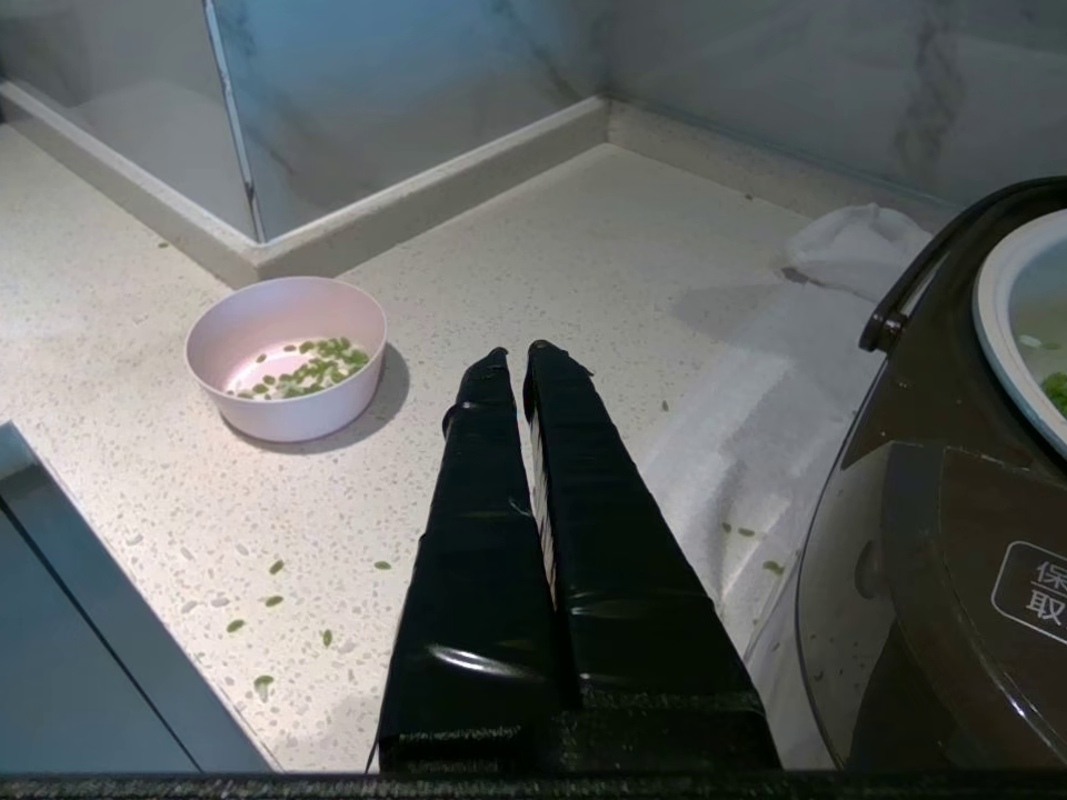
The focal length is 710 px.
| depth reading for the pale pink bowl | 39.2 cm |
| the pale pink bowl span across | 11.6 cm |
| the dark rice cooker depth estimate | 13.2 cm |
